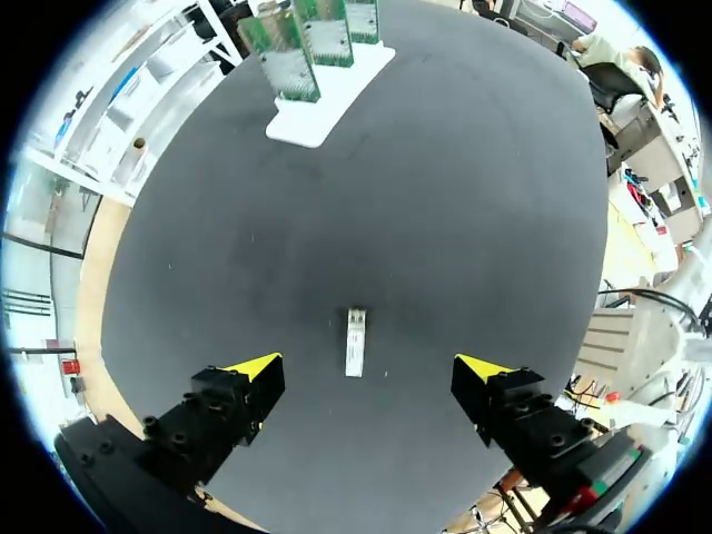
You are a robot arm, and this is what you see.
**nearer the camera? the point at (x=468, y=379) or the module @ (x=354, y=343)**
the point at (x=468, y=379)

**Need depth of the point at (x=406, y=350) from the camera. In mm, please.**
188 mm

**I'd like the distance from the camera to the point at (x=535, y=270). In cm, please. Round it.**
19 cm

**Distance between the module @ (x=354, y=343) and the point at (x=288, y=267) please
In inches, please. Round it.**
4 in

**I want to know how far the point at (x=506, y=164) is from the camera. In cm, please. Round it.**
21 cm

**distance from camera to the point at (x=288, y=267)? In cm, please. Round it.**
20 cm

